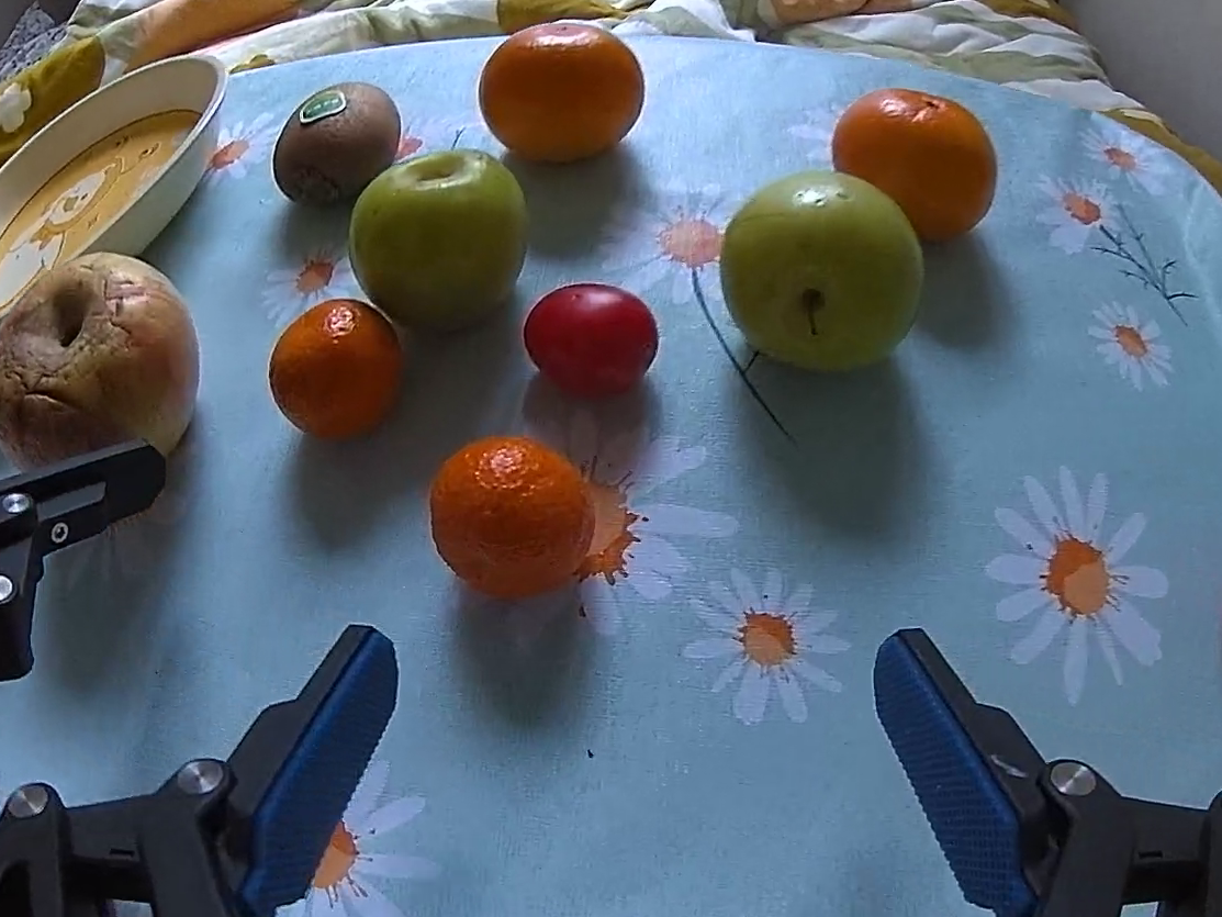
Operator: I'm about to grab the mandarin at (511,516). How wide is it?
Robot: 3.5cm.
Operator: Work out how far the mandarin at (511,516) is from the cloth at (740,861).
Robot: 8.8cm.
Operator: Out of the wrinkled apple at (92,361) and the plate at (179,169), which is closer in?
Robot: The wrinkled apple.
